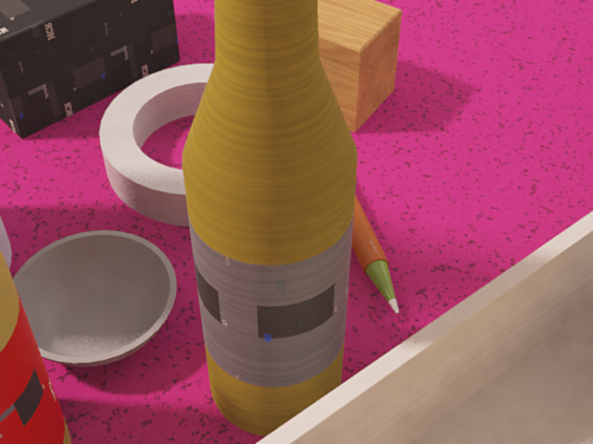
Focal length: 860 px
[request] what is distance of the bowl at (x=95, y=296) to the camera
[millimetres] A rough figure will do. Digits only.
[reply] 422
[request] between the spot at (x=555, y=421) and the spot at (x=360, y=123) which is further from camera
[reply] spot at (x=360, y=123)
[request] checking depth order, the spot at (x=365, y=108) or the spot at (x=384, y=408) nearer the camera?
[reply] spot at (x=384, y=408)
